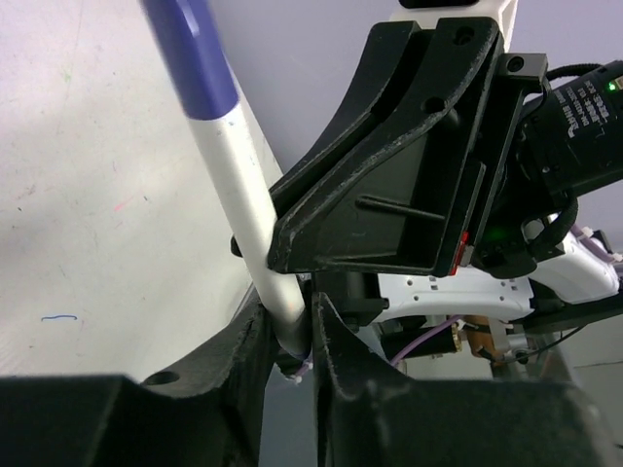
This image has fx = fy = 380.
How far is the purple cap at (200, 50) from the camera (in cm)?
7.3
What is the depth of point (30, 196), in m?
0.26
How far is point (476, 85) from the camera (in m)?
0.14
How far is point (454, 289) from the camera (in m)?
0.44
